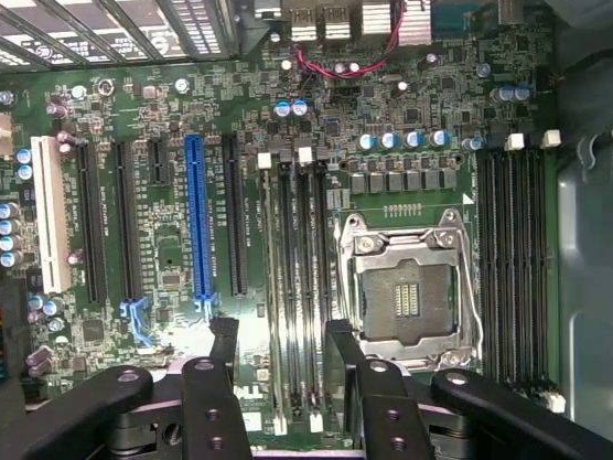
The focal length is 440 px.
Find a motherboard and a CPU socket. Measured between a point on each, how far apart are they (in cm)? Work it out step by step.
Motherboard: at (278, 198), depth ≈ 24.6 cm
CPU socket: at (405, 280), depth ≈ 24.7 cm
Difference across the image ≈ 8.6 cm
Depth difference = 24.7 − 24.6 = 0.1 cm
Straight-line distance = √(difference across the image² + depth difference²) = √(8.6² + 0.1²) = 8.6 cm
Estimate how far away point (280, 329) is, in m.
0.249
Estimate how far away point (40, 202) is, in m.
0.232
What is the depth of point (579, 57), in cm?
22.4
